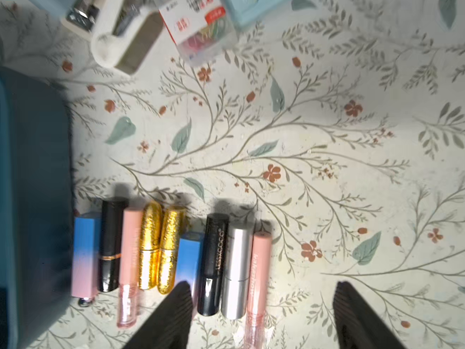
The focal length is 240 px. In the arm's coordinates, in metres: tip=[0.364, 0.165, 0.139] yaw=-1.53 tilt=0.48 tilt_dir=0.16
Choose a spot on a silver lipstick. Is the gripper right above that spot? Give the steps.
Silver lipstick: at (240, 231)
Spot straight below the gripper: (276, 220)
Offset right in the picture: about -0.030 m
Offset up in the picture: about -0.004 m
Picture right, in the arm's axes = (cos(yaw), sin(yaw)) = (cos(-1.53), sin(-1.53)) = (0.041, -0.999)
Picture up, in the arm's axes = (-sin(yaw), cos(yaw)) = (0.999, 0.041)
Move = offset right * picture right + offset up * picture up = -0.030 * (0.041, -0.999) + (-0.004) * (0.999, 0.041) = (-0.005, 0.030) m
Target = tip + move = (0.364, 0.165) + (-0.005, 0.030) = (0.359, 0.195) m
Length of the move = sqrt((-0.005)^2 + 0.030^2) = 0.030 m
Lined up (within 0.02 m)? 0.030 >= 0.02, so no
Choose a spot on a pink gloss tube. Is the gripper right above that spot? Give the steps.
Pink gloss tube: at (127, 317)
Spot straight below the gripper: (276, 220)
Offset right in the picture: about -0.137 m
Offset up in the picture: about -0.084 m
Picture right, in the arm's axes = (cos(yaw), sin(yaw)) = (cos(-1.53), sin(-1.53)) = (0.041, -0.999)
Picture up, in the arm's axes = (-sin(yaw), cos(yaw)) = (0.999, 0.041)
Move = offset right * picture right + offset up * picture up = -0.137 * (0.041, -0.999) + (-0.084) * (0.999, 0.041) = (-0.090, 0.133) m
Target = tip + move = (0.364, 0.165) + (-0.090, 0.133) = (0.274, 0.298) m
Length of the move = sqrt((-0.090)^2 + 0.133^2) = 0.161 m
Lined up (within 0.02 m)? 0.161 >= 0.02, so no
